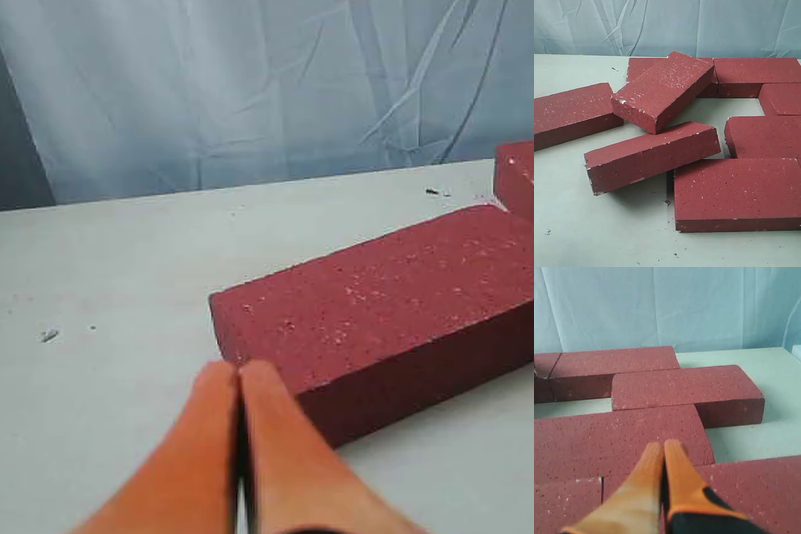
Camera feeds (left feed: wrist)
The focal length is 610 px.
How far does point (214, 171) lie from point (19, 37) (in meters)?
0.258

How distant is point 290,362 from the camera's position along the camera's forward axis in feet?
1.124

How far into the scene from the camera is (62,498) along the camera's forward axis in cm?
34.0

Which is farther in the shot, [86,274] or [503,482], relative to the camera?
[86,274]

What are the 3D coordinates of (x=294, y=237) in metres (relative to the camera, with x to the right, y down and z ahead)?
(0.026, -0.027, 0.567)

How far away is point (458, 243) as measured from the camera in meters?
0.432

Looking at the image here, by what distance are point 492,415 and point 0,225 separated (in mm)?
542

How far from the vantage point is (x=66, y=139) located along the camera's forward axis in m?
0.710

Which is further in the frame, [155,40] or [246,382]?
[155,40]

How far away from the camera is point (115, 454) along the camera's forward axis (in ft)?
1.190

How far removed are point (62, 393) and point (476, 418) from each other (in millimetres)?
264

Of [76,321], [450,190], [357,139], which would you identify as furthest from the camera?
[357,139]

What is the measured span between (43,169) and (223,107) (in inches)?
9.28

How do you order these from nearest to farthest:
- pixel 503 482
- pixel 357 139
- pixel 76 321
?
1. pixel 503 482
2. pixel 76 321
3. pixel 357 139

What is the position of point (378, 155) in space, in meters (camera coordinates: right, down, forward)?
(0.129, -0.130, 0.717)

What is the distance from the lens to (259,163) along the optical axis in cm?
71.9

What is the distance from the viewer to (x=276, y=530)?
0.217 ft

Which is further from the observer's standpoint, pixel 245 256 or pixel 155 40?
pixel 155 40

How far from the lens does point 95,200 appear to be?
0.746m

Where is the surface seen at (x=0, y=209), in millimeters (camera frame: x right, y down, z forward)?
(-344, -74, 773)

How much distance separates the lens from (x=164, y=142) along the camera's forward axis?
2.318 ft

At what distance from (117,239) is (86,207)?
0.347 ft

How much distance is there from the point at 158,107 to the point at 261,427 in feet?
2.105
